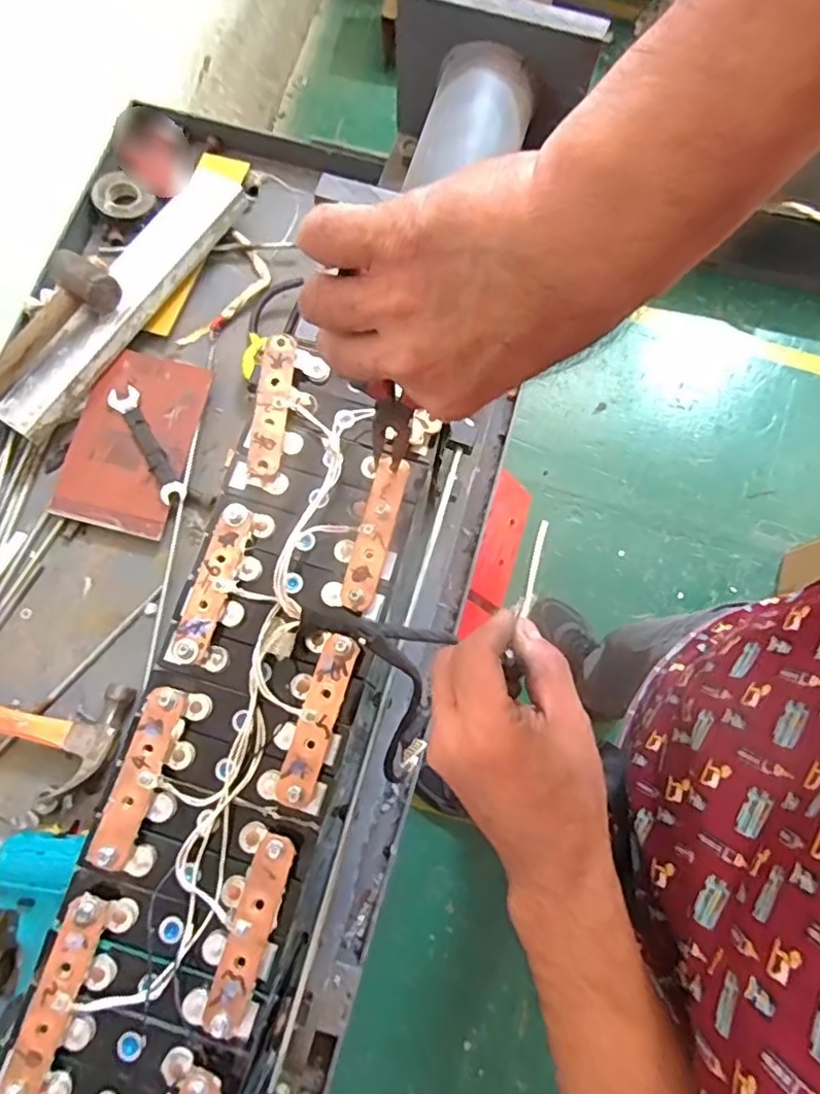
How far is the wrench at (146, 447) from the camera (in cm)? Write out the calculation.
Edges: (117, 390), (179, 501)
Physical size across the line of sight ≈ 14.6 cm
Apparent size = √((179 − 117)² + (501 − 390)²) = 127 px
Focal length ≈ 640 px
Distance from the camera = focal length × physical size ÷ apparent size = 640 × 14.6 ÷ 127 = 73.6 cm
